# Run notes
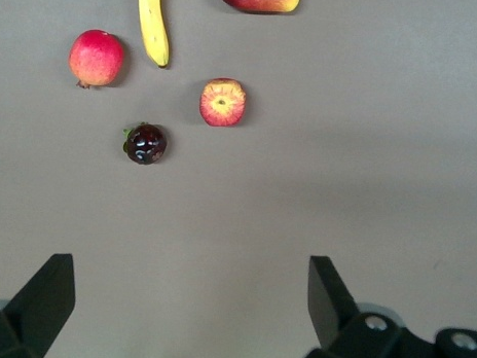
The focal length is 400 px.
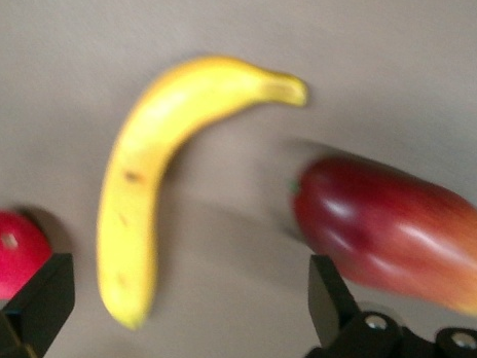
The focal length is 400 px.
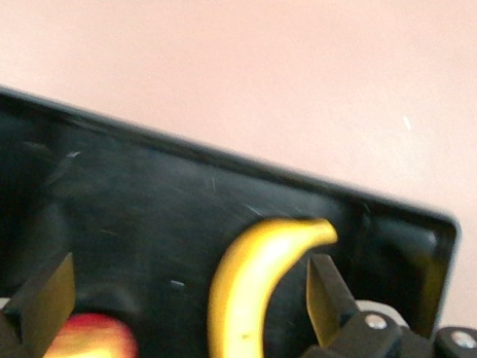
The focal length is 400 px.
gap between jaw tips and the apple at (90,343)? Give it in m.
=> 0.154 m from the fingertips.
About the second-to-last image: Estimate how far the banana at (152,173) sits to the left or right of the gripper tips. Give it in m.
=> Maybe 0.027 m left.
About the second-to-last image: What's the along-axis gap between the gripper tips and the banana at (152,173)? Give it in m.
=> It's 0.071 m.
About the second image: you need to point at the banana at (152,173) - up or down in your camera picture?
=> Should be up.
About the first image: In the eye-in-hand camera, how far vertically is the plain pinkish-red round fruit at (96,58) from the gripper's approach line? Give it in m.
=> Go 0.120 m up.
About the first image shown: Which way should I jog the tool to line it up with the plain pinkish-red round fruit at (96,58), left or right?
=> That's left.
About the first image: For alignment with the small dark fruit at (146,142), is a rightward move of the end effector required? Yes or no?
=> No.
